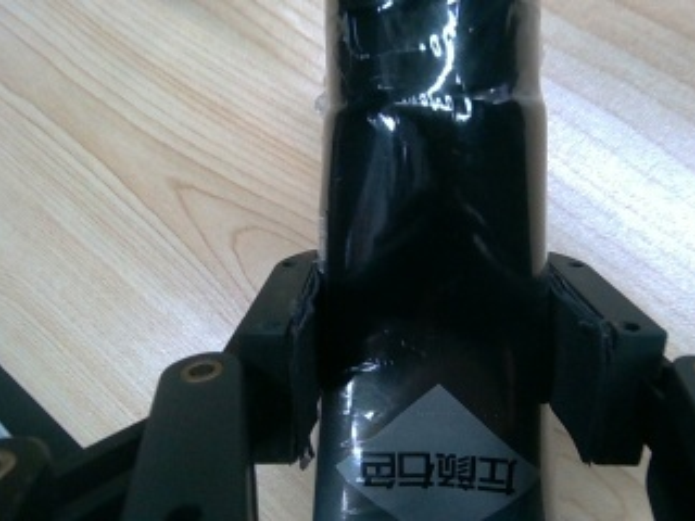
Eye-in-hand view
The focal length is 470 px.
Operator: how far away is the spot at (481,98) from the camera in this shot
Robot: Approx. 7.4 cm
Operator: Say the depth of the spot at (111,311).
Robot: Approx. 17.9 cm
Operator: Where along the depth axis is the spot at (209,337), counting from the camera?
Robot: Approx. 16.6 cm
Operator: Can you measure the spot at (481,98) to the spot at (413,450)?
Robot: Approx. 5.8 cm
Operator: Distance of the spot at (268,409) from camera < 16 cm? (yes/no)
Robot: Yes
Operator: What's the depth to the spot at (635,357)?
Robot: Approx. 6.6 cm
